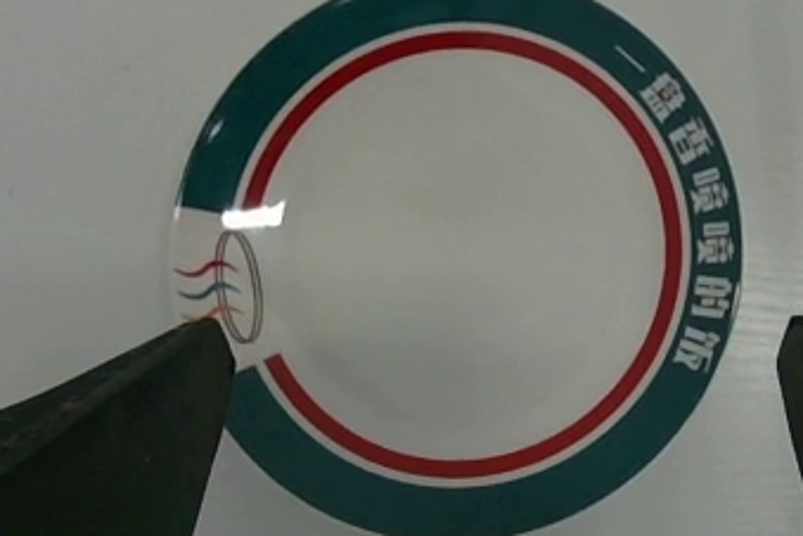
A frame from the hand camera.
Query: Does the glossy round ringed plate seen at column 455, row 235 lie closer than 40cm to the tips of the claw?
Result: yes
